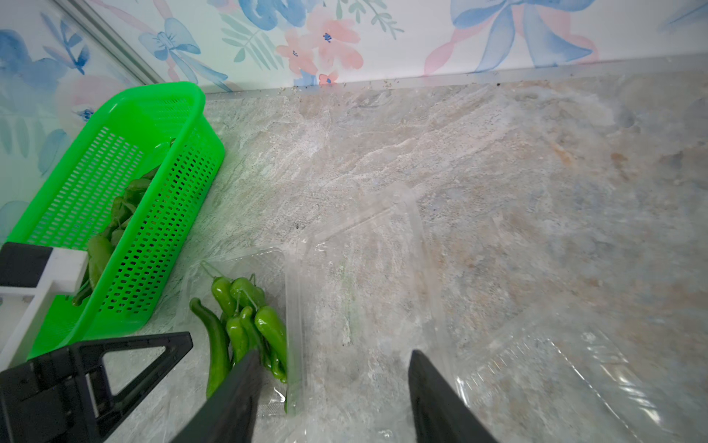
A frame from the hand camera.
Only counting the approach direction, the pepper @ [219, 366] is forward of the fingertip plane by 10.2 centimetres.
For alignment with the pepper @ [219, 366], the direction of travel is left.
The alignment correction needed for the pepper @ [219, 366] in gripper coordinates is 12.2 centimetres left and 14.9 centimetres down.
